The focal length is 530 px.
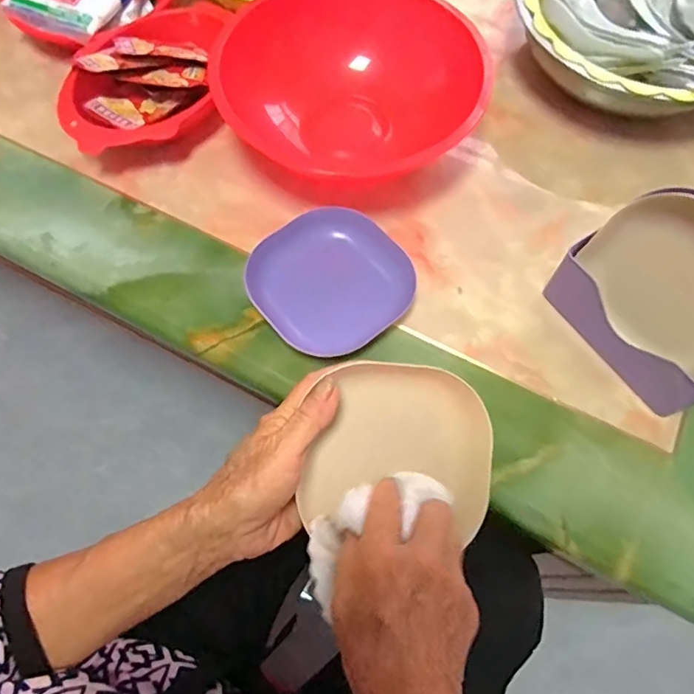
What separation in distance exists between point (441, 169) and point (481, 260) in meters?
0.108

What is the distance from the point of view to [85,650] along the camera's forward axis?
0.304 metres

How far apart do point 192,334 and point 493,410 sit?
0.837 ft

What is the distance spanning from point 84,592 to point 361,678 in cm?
16.4

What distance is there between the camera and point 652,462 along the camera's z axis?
0.423 m

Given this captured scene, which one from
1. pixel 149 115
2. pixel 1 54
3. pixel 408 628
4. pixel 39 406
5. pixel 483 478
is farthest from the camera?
pixel 39 406

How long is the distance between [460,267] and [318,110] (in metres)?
0.226

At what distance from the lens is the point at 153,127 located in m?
0.485

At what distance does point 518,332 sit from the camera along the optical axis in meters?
0.461

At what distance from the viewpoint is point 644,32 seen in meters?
0.535

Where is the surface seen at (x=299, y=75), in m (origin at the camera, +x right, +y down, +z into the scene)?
(-0.048, -0.270, 0.528)

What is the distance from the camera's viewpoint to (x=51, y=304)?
39.81 inches

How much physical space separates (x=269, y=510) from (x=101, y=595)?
4.27 inches

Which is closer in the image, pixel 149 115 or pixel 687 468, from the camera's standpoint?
pixel 687 468

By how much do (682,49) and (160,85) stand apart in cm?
49.0

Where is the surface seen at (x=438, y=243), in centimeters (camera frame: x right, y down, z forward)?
(8.3, -9.6, 50.0)

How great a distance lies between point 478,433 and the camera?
1.179 feet

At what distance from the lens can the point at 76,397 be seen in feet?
2.909

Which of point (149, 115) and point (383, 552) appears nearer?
point (383, 552)

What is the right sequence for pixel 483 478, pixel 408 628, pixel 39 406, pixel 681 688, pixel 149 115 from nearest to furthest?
pixel 408 628 → pixel 483 478 → pixel 149 115 → pixel 681 688 → pixel 39 406

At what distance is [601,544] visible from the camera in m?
0.399

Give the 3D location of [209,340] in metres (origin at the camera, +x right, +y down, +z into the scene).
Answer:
(-0.118, -0.006, 0.448)
